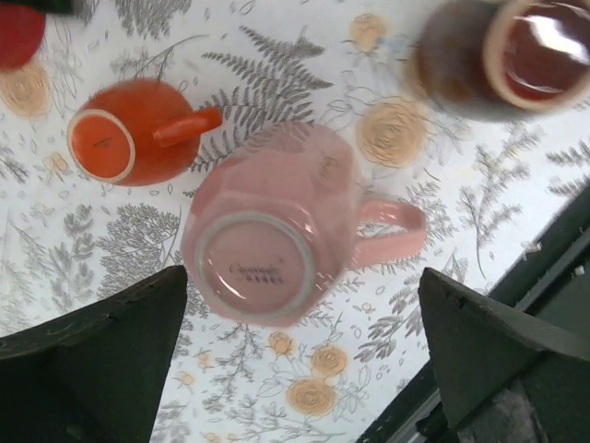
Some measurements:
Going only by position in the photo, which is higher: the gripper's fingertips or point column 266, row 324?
The gripper's fingertips are higher in the photo.

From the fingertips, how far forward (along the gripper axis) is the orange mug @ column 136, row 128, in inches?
The orange mug @ column 136, row 128: 3.4 in.

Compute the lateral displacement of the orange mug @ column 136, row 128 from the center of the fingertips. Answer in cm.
Roughly 8.4 cm left.

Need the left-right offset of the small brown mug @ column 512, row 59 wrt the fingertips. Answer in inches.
I'd say 2.9 in right.

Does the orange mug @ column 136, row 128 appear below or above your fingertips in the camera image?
In the camera image, the orange mug @ column 136, row 128 is above the fingertips.

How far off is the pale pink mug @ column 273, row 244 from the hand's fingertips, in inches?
Estimated at 0.6 in.

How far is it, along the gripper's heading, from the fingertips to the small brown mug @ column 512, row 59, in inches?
1.9 in in the pointing direction.

